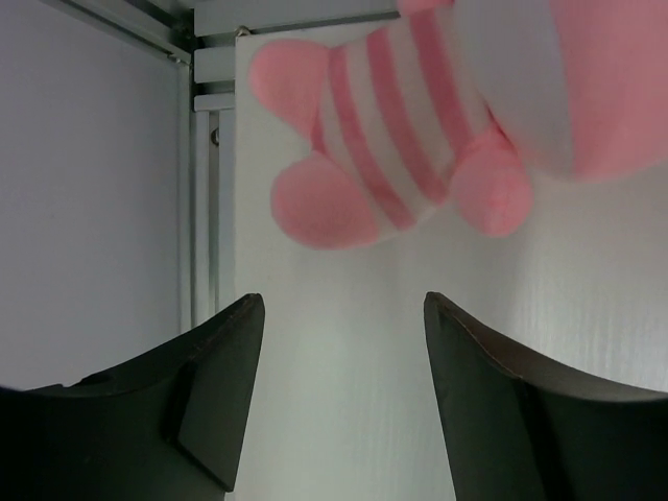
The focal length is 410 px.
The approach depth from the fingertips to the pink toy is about 4.9 centimetres.
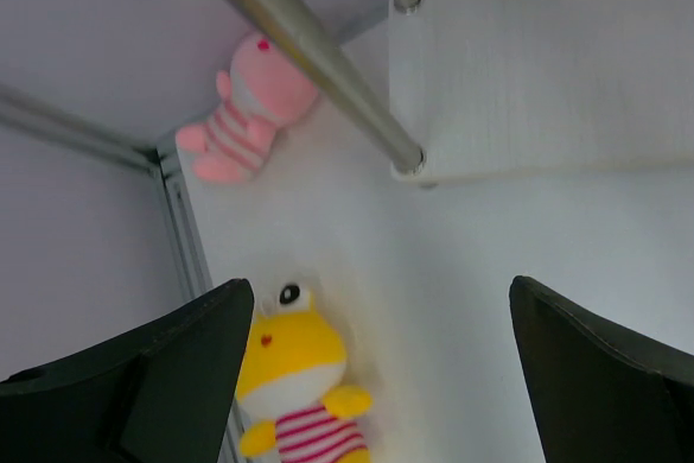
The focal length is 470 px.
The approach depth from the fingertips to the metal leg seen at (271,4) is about 11.0 centimetres.
